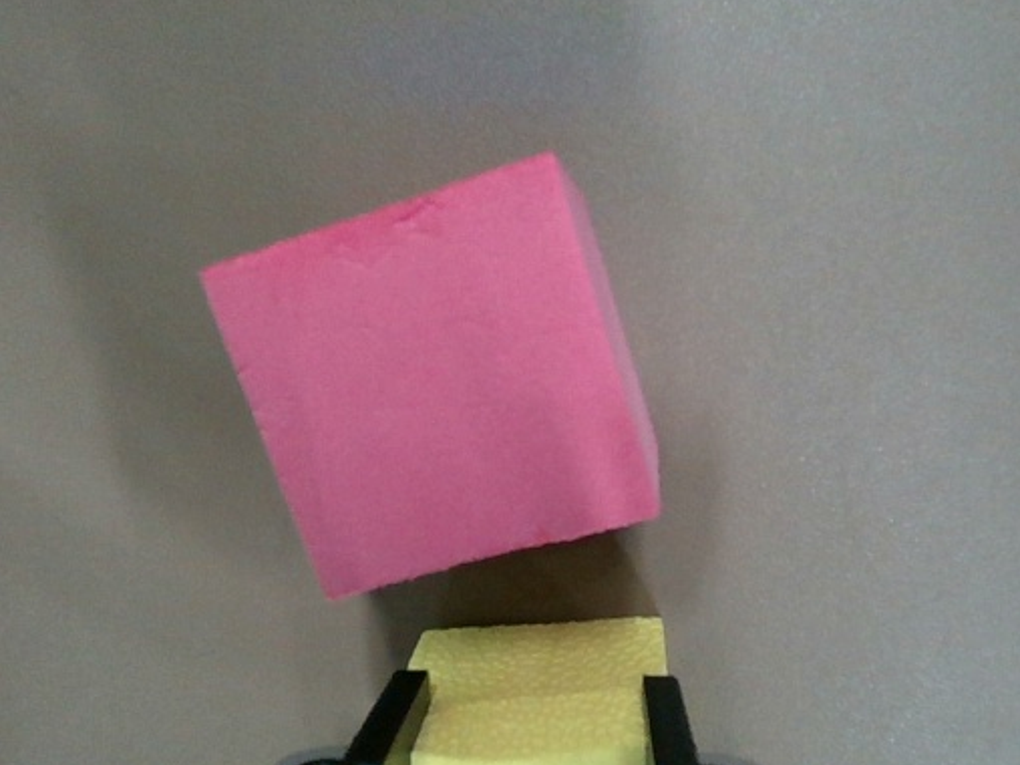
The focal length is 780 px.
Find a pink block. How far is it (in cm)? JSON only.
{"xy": [431, 359], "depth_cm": 12.4}
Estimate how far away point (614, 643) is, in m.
0.172
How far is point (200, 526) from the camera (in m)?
0.196
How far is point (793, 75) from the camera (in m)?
0.164
